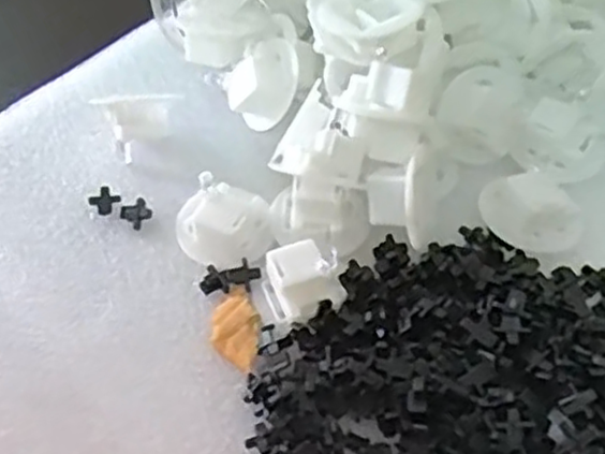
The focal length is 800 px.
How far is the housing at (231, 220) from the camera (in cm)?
26.0
